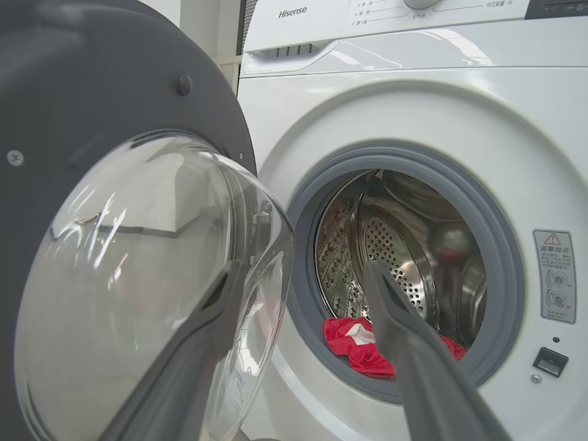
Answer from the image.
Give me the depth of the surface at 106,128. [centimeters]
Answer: Roughly 17.6 centimeters from the viewpoint.
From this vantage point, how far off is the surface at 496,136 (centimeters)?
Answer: The depth is 27.0 centimeters.
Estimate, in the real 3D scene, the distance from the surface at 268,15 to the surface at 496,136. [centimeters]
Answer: Around 36.4 centimeters.
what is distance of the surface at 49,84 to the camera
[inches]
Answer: Roughly 5.6 inches from the viewpoint.
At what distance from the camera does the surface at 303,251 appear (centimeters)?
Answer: Close to 49.9 centimeters.
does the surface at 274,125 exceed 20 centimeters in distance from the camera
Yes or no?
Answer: yes
